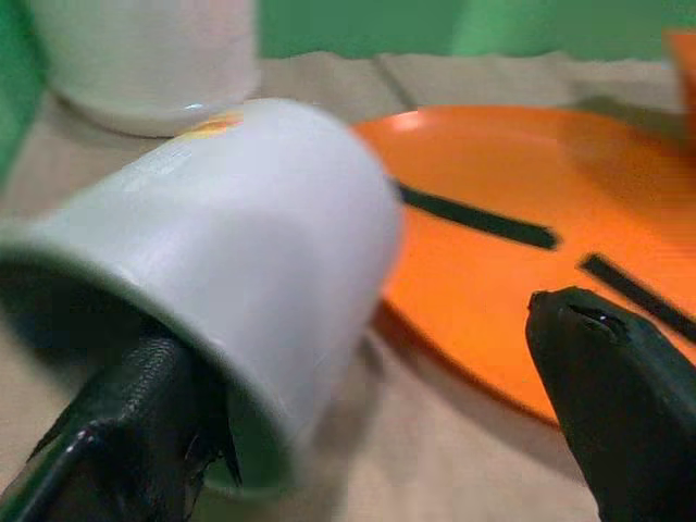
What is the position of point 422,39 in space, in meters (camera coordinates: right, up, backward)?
(0.057, 0.175, -0.346)

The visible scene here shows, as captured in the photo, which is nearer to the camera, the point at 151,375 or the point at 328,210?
the point at 151,375

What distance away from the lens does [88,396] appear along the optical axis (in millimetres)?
63

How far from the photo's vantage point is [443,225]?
222 millimetres

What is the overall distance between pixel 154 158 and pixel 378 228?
61 mm

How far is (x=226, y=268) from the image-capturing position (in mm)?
83

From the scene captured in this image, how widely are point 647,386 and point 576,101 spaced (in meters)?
0.341

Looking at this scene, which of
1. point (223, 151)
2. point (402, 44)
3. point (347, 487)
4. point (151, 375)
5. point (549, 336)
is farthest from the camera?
point (402, 44)

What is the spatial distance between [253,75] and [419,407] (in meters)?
0.209

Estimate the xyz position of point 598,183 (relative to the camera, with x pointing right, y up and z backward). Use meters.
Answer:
(0.148, 0.047, -0.263)

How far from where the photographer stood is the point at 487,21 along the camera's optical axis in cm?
35.0

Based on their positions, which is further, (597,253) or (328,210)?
(597,253)

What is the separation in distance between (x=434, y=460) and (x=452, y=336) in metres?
0.044

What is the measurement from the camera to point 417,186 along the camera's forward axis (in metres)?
0.239

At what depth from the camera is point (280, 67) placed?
314mm

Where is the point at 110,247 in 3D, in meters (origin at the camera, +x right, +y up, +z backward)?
(-0.042, 0.003, -0.077)

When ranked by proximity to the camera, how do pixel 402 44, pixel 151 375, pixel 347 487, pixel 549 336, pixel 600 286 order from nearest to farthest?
pixel 151 375 → pixel 549 336 → pixel 347 487 → pixel 600 286 → pixel 402 44

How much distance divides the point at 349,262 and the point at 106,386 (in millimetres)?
63

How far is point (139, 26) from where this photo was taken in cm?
19.4

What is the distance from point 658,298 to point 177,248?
0.219 m

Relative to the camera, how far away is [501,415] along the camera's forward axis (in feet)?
0.531

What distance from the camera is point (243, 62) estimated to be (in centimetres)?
24.5

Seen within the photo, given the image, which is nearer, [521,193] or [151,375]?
[151,375]
